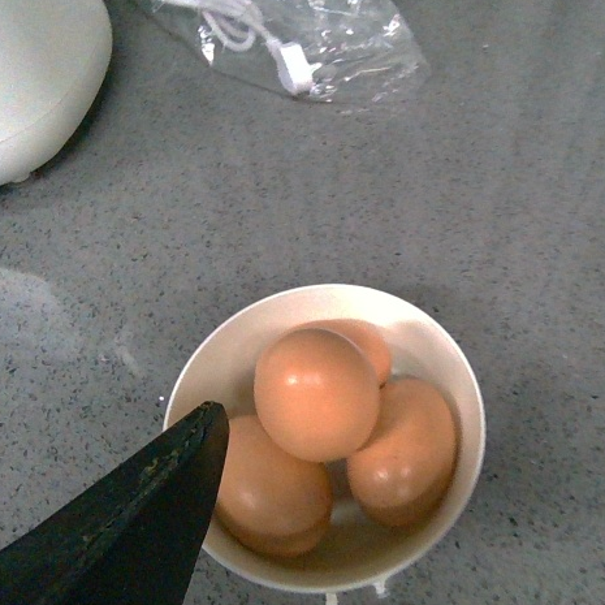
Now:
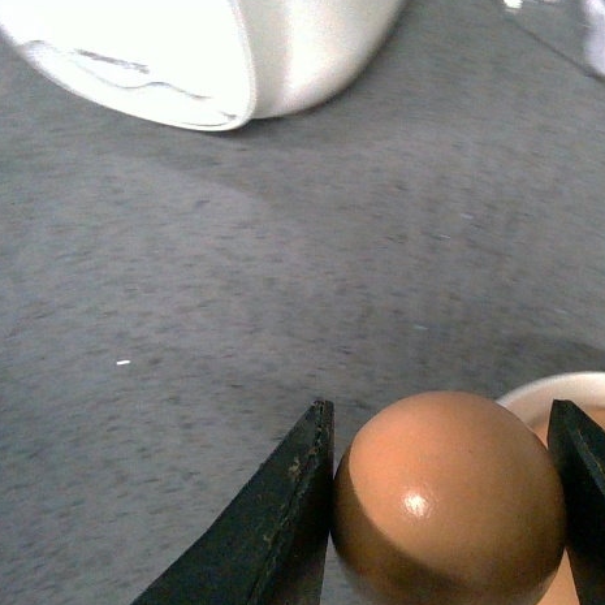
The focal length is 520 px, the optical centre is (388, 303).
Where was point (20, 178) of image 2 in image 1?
out of view
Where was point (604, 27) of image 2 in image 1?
[282, 58]
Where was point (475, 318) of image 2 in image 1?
[221, 299]
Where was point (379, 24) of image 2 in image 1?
[78, 87]
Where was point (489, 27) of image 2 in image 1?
[196, 79]
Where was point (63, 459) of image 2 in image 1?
out of view
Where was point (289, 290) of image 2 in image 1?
[42, 328]
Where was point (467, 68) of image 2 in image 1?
[182, 112]
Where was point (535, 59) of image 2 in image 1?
[239, 94]
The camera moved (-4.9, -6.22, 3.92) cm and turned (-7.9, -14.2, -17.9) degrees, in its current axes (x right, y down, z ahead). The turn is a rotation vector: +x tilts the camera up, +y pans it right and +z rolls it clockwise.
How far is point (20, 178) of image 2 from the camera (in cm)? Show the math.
Same point in image 1: out of view, so can't triangulate
Depth by eye ≈ 28.8 cm
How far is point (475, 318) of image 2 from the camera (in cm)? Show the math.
Same point in image 1: (221, 299)
Lens distortion: small
Without the rotation = (221, 299) rotated by (7.9, 14.2, 17.9) degrees = (372, 199)
Disparity in y = 199 - 318 = -119 px
Pixels from centre = 199 - 303 = -104 px
Depth = (focal length · move down - pixels from centre · move ahead) / disparity = (520 · (-6.22) - (-104) · 3.92) / (-119) = (-3234.4 - (-407.68)) / (-119) = -2826.72 / (-119) = 23.8 cm
